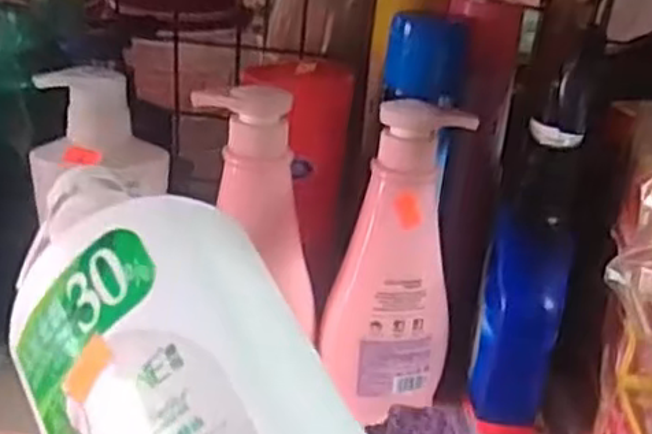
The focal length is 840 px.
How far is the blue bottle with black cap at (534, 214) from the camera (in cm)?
53.1
